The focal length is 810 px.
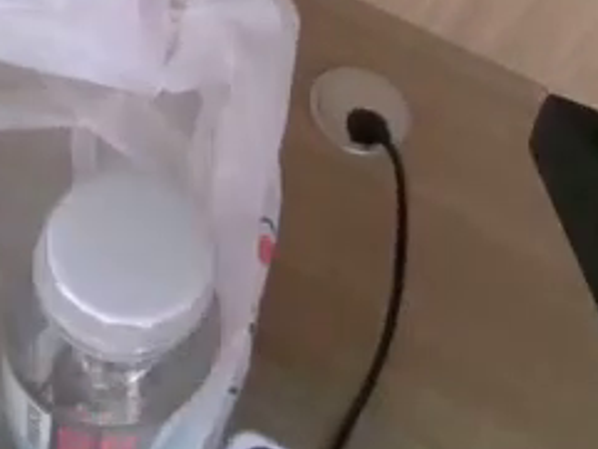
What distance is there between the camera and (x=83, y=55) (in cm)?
31.9

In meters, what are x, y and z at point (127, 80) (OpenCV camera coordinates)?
(-0.071, -0.059, 0.324)

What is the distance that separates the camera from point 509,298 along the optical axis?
0.428 m

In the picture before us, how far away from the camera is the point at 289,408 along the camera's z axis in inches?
14.54

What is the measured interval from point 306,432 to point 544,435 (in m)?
0.111

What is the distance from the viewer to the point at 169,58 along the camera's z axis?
0.322m

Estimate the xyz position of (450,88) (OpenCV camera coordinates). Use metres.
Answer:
(0.084, -0.079, 0.484)

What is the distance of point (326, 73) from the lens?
465 millimetres

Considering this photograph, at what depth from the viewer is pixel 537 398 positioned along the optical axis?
407 mm

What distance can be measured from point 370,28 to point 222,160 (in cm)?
21.7

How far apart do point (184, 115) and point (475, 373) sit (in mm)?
186

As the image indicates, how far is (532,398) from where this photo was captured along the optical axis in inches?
16.00

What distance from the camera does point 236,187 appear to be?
0.991ft

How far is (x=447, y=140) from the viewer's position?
46.5 cm

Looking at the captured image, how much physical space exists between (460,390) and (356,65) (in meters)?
0.188

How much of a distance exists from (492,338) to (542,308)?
0.113 feet

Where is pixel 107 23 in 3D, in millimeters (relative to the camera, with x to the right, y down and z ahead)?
(-76, -81, 313)

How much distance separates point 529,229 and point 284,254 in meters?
0.136
